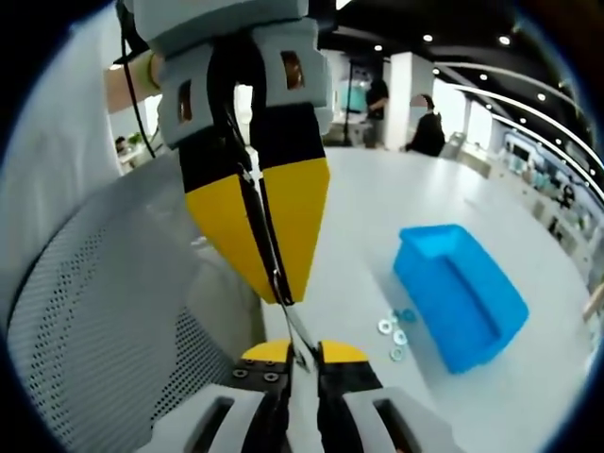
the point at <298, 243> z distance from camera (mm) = 62
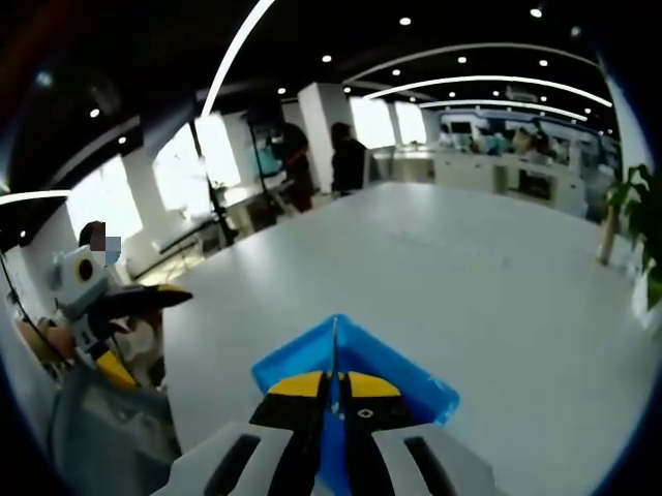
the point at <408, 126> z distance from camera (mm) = 4872
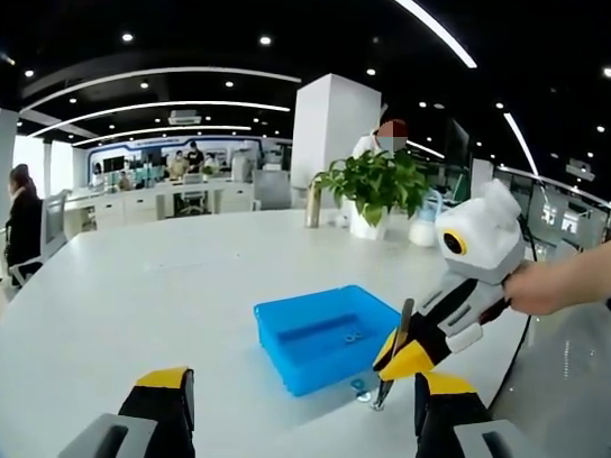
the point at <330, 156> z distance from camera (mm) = 3094
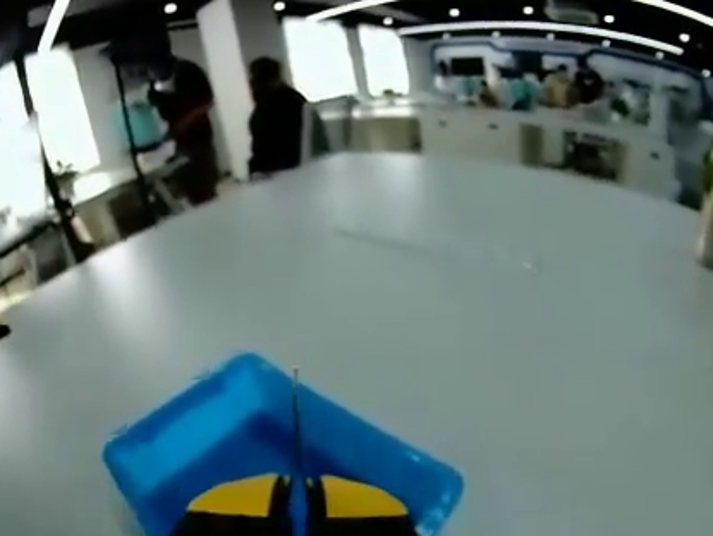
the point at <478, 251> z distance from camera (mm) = 465
